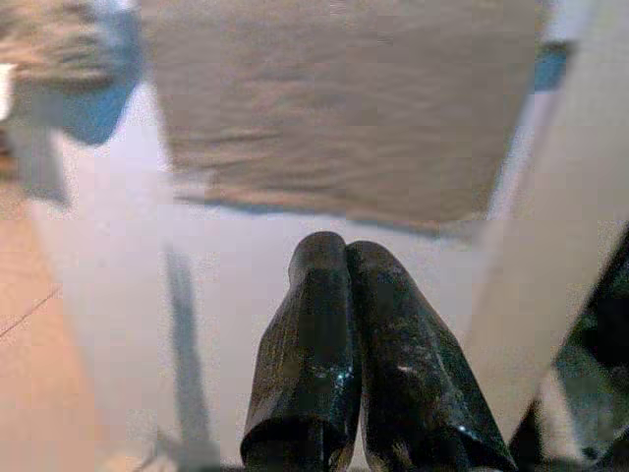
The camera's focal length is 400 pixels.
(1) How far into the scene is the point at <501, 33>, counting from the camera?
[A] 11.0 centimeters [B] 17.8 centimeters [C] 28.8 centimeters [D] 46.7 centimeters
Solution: C
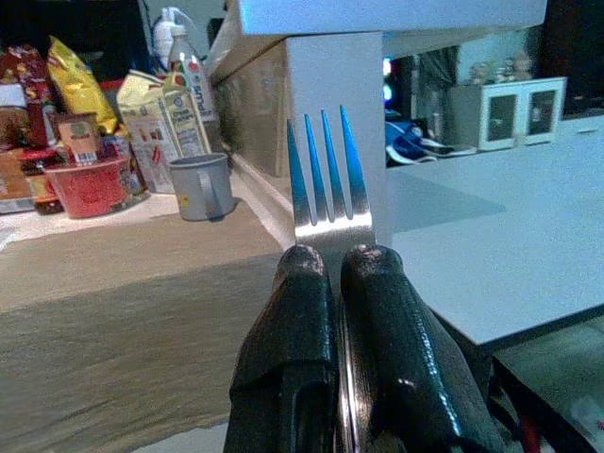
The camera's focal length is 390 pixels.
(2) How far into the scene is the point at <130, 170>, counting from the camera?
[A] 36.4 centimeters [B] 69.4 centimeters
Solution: B
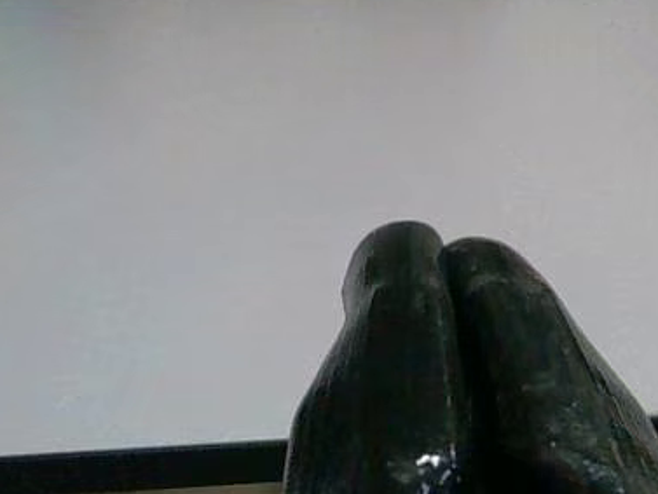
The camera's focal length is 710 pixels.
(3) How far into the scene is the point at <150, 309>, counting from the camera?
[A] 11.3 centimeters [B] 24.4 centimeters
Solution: B
